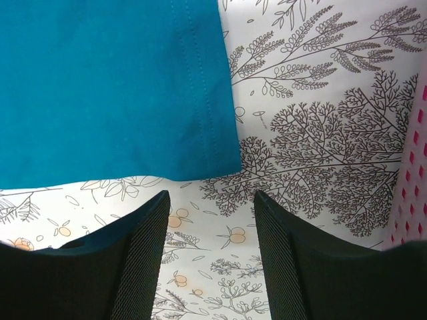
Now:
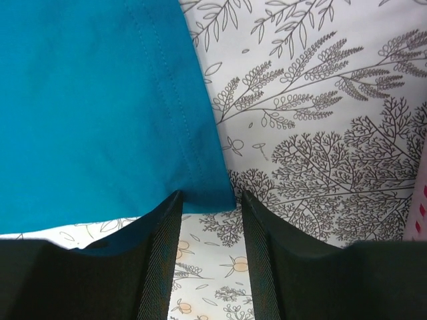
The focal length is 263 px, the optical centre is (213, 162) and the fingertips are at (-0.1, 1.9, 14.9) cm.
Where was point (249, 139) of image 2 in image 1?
[250, 106]
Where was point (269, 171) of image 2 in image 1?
[268, 139]
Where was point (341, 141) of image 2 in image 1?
[335, 111]
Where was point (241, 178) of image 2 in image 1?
[241, 145]
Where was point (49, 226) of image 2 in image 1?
[61, 182]
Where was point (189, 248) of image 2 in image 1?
[188, 216]
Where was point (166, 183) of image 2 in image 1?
[177, 141]
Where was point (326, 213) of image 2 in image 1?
[320, 184]
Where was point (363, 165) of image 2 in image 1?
[355, 137]
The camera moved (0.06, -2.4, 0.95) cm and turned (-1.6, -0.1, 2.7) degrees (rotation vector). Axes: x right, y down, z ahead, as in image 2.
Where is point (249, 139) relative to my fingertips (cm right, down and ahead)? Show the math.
In image 1: (250, 106)
Lens distortion: small
Without the rotation = (250, 106) rotated by (1.6, 0.1, -2.7) degrees = (248, 97)
Disparity in y = 97 - 139 = -42 px
Pixels from centre = 97 - 162 = -65 px
Depth = (focal length · move down - pixels from centre · move ahead) / disparity = (263 · (-2.4) - (-65) · 0.95) / (-42) = (-631.2 - (-61.75)) / (-42) = -569.45 / (-42) = 13.6 cm
Right of the camera = (x - centre x) · depth / focal length = (249 - 213) · 13.6 / 263 = 1.9 cm
Down from the camera = (y - centre y) · depth / focal length = (139 - 162) · 13.6 / 263 = -1.2 cm
Offset = (right, down, depth) - fingertips = (1.9, -1.2, 13.6) - (-0.1, 1.9, 14.9) = (2.0, -3.1, -1.3) cm
Between the fingers? no
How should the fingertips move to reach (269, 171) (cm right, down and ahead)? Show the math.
In image 1: (268, 139)
Lens distortion: small
Without the rotation = (268, 139) rotated by (1.6, 0.1, -2.7) degrees = (267, 129)
Disparity in y = 129 - 171 = -42 px
Pixels from centre = 129 - 162 = -33 px
Depth = (focal length · move down - pixels from centre · move ahead) / disparity = (263 · (-2.4) - (-33) · 0.95) / (-42) = (-631.2 - (-31.35)) / (-42) = -599.85 / (-42) = 14.3 cm
Right of the camera = (x - centre x) · depth / focal length = (269 - 213) · 14.3 / 263 = 3.0 cm
Down from the camera = (y - centre y) · depth / focal length = (171 - 162) · 14.3 / 263 = 0.5 cm
Offset = (right, down, depth) - fingertips = (3.0, 0.5, 14.3) - (-0.1, 1.9, 14.9) = (3.1, -1.4, -0.6) cm
Between the fingers? maybe
